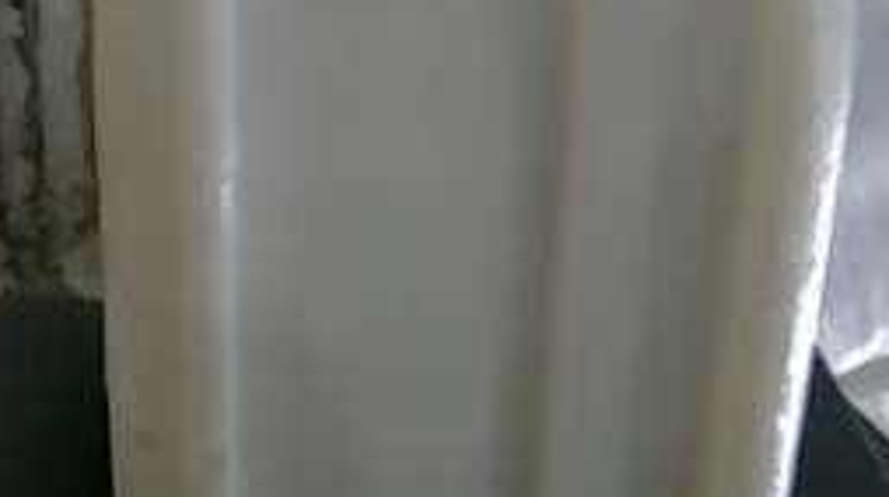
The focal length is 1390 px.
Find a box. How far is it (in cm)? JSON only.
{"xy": [460, 190], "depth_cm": 5.9}
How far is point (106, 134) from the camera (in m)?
0.061
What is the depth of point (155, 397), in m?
0.059
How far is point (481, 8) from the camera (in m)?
0.059
